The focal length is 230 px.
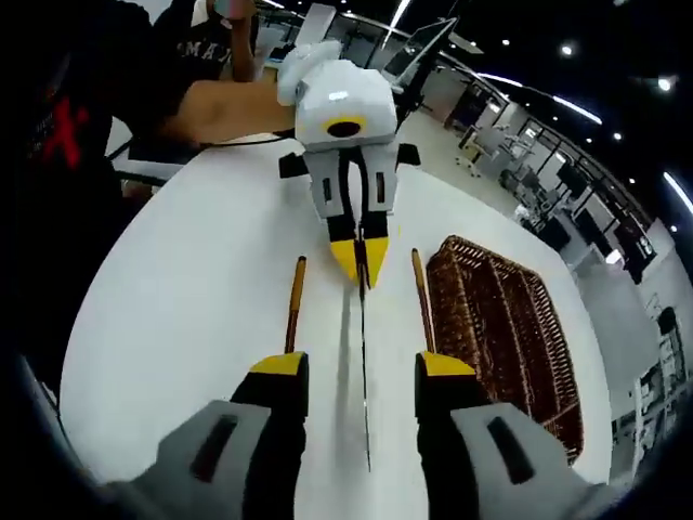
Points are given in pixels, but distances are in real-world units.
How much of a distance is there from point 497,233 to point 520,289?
229 millimetres

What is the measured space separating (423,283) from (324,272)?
122 mm

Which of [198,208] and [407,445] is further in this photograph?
[198,208]

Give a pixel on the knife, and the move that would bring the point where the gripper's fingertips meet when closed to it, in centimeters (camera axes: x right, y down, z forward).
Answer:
(365, 367), offset (-0.5, 4.2, 4.9)

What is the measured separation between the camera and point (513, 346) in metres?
0.198

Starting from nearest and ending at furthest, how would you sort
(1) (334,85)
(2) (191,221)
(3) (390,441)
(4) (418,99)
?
(1) (334,85), (3) (390,441), (2) (191,221), (4) (418,99)

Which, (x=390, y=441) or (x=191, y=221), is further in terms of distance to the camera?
(x=191, y=221)

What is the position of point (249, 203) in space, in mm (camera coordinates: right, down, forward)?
(-133, -61, 251)

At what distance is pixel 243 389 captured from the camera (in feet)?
0.226

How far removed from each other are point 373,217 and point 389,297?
9.8 centimetres

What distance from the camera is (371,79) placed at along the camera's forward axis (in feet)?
0.378

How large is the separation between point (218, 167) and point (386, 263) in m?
0.275

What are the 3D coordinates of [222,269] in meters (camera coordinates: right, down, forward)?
(-0.127, 0.015, 0.186)

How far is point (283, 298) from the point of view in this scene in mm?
196

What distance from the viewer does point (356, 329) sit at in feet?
0.671

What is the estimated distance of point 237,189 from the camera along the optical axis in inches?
10.15

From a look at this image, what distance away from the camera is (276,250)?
0.225 metres

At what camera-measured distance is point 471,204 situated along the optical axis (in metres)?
0.517
